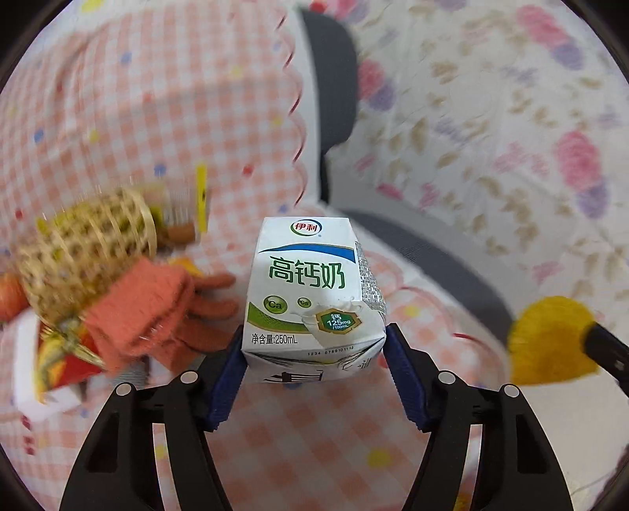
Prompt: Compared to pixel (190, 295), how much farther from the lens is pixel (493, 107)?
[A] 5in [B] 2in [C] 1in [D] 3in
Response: A

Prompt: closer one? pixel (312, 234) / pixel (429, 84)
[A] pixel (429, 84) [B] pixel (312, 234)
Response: B

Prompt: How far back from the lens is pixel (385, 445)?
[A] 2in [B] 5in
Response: B

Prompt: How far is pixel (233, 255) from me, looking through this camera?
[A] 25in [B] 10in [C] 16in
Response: B

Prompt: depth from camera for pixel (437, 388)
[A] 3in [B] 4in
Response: A

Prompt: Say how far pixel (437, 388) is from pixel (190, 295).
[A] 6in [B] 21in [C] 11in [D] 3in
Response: A

